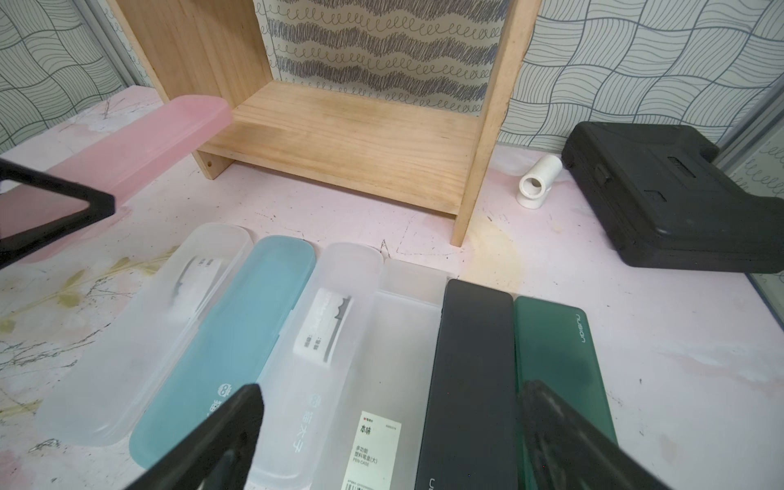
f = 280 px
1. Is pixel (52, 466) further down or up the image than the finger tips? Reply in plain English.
In the image, pixel (52, 466) appears further down.
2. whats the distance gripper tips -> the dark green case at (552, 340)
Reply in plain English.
22.7 centimetres away.
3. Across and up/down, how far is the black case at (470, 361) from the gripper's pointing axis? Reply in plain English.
The alignment correction needed for the black case at (470, 361) in the gripper's own frame is 7.1 centimetres to the right and 11.0 centimetres down.
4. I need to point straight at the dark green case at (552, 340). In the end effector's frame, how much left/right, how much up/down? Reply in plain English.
Aligning the claw with the dark green case at (552, 340) in the gripper frame takes 15.3 centimetres to the right and 10.6 centimetres down.
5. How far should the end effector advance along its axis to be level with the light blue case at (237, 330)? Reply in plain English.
13.9 centimetres from the fingertips.
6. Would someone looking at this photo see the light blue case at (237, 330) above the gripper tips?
Yes.
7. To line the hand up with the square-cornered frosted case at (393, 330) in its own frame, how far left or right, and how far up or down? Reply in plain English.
The gripper should go 0.4 centimetres to the right and 10.5 centimetres down.
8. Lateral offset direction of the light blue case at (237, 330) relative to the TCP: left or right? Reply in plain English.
Confirmed: left.
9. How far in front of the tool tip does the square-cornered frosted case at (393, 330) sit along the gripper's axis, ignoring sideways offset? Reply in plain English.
14.0 centimetres ahead.
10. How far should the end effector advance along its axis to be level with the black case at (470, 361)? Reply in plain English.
Close to 11.1 centimetres.
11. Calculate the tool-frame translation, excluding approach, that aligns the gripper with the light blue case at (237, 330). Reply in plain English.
To center the light blue case at (237, 330) on the tool axis, the gripper moves 14.9 centimetres to the left and 10.6 centimetres down.
